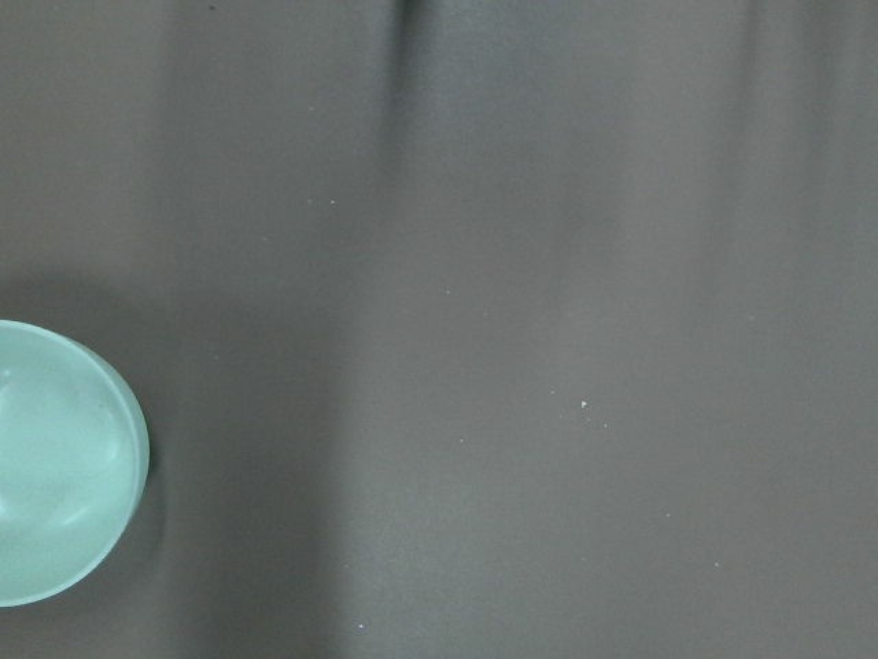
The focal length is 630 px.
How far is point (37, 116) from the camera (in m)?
0.349
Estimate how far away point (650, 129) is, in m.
0.364
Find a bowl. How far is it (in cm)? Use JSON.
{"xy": [74, 442], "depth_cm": 34.6}
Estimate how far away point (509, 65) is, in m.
0.360
